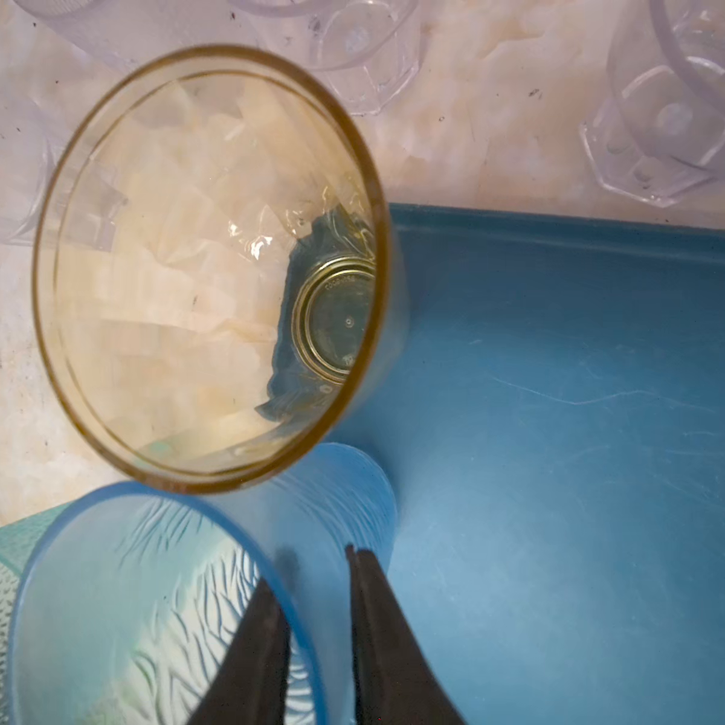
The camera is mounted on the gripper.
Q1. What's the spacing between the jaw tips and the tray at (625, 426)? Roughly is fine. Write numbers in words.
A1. sixteen centimetres

